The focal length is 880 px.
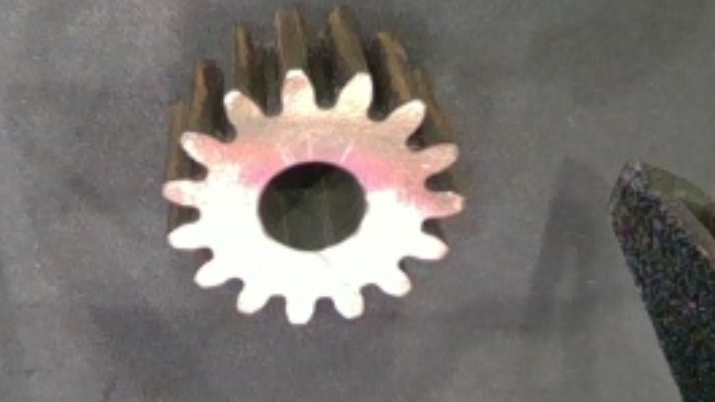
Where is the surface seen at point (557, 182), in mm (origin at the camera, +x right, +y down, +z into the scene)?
(33, -3, 157)

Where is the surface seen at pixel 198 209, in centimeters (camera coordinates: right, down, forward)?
(-2.3, 0.1, 12.2)

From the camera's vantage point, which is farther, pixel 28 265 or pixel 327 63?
pixel 28 265

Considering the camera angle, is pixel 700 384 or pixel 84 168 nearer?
pixel 700 384

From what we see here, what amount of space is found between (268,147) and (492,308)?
0.071 meters

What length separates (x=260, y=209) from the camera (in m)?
0.126

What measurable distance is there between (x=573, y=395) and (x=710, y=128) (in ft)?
0.201

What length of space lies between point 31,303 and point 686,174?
118 millimetres

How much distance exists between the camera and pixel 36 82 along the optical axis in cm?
13.3

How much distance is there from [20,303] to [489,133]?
9.0cm

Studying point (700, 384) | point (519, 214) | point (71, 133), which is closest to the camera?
point (700, 384)

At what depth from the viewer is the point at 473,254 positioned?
0.535 feet

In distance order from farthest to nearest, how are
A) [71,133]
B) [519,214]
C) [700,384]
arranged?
[519,214] > [71,133] > [700,384]

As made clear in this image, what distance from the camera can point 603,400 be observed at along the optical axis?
0.187 m

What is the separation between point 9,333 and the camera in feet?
0.525

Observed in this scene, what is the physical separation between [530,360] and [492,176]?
0.145 ft

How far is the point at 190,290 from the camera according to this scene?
0.523 ft

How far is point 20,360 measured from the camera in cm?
16.4

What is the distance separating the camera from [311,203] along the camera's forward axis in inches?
5.11

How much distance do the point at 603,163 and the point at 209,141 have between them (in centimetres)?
7.2

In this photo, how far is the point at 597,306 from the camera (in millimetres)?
173

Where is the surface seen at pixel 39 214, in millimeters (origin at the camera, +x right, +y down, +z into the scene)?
(-56, 2, 147)
